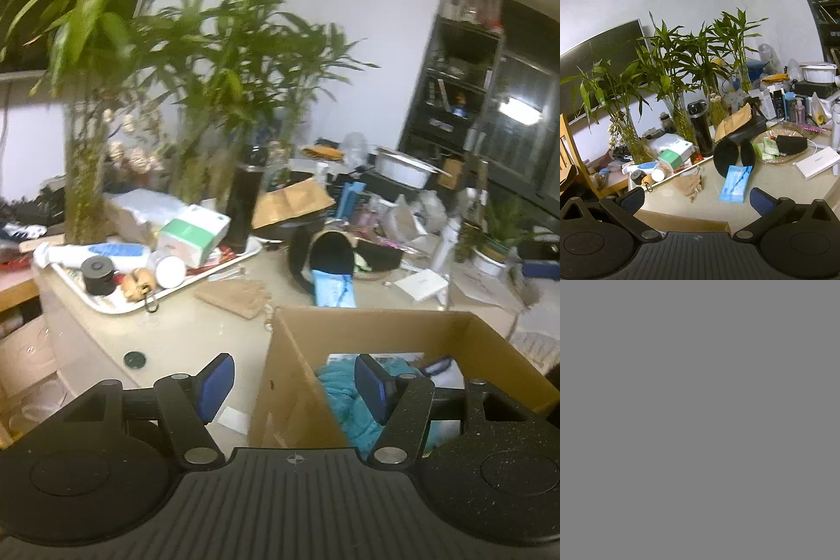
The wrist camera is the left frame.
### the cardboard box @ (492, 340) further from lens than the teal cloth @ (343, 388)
yep

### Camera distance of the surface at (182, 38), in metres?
0.408 metres

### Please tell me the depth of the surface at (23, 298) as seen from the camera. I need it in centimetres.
56.4 centimetres

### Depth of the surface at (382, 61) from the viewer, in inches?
53.9 inches

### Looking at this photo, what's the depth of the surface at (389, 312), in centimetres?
30.5 centimetres

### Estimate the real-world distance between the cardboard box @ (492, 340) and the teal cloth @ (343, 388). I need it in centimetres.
21.7 centimetres

